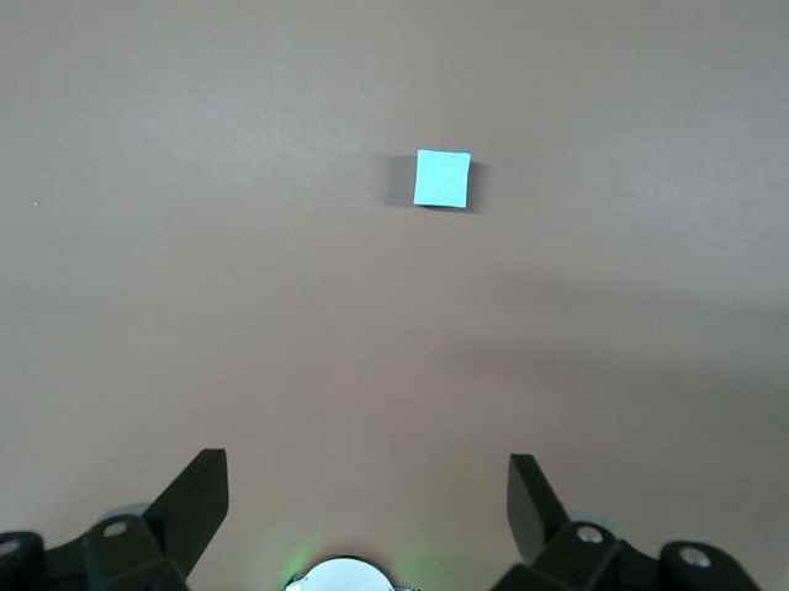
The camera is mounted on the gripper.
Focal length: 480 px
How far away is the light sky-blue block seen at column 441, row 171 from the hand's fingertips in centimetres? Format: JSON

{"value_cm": 42.4}

